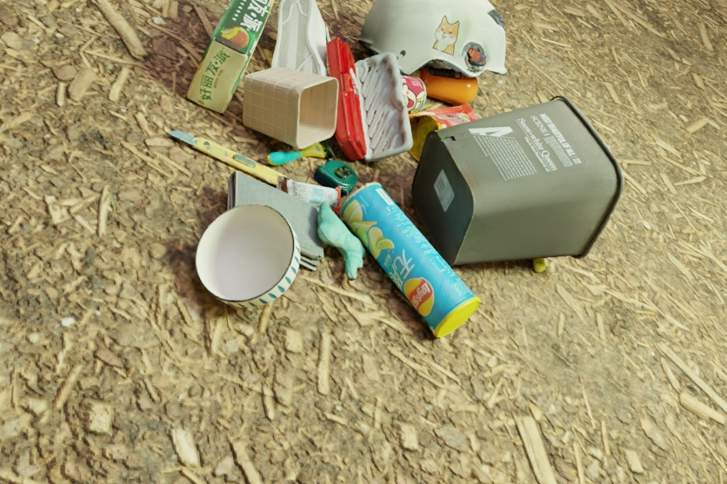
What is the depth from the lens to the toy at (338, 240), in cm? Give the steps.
Opposite edges: (318, 208), (362, 267)
Real size parallel to the image plane ~ 9.3 cm
Size in pixels = sqrt((362 - 318)**2 + (267 - 208)**2) = 74 px
Focal length ~ 800 px
Distance = focal length * real size / size in pixels = 800 * 9.3 / 74 = 100.5 cm
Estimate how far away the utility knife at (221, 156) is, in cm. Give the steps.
Opposite edges: (170, 131), (279, 180)
Real size parallel to the image plane ~ 16.1 cm
Size in pixels = sqrt((279 - 170)**2 + (180 - 131)**2) = 120 px
Distance = focal length * real size / size in pixels = 800 * 16.1 / 120 = 107.3 cm
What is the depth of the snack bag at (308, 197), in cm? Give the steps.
Opposite edges: (278, 180), (339, 202)
Real size parallel to the image plane ~ 8.8 cm
Size in pixels = sqrt((339 - 278)**2 + (202 - 180)**2) = 65 px
Distance = focal length * real size / size in pixels = 800 * 8.8 / 65 = 108.3 cm
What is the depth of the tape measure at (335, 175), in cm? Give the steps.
Opposite edges: (317, 167), (356, 184)
Real size parallel to the image plane ~ 6.1 cm
Size in pixels = sqrt((356 - 317)**2 + (184 - 167)**2) = 43 px
Distance = focal length * real size / size in pixels = 800 * 6.1 / 43 = 113.5 cm
